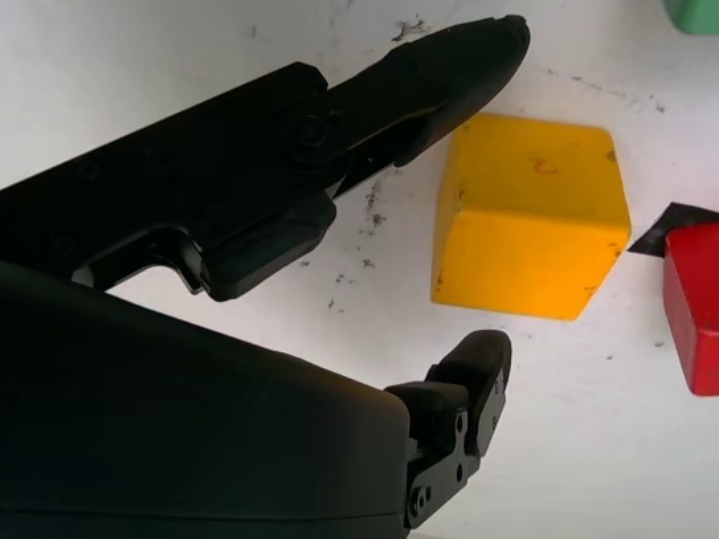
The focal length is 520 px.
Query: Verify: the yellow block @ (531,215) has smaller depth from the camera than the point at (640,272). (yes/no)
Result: yes
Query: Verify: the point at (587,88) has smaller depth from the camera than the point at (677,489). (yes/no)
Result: yes
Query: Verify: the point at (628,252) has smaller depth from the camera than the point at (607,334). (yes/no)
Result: yes
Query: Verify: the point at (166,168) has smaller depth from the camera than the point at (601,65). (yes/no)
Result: yes
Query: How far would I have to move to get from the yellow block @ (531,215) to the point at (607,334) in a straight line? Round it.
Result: 6 inches
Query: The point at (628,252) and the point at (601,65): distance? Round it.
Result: 4 inches
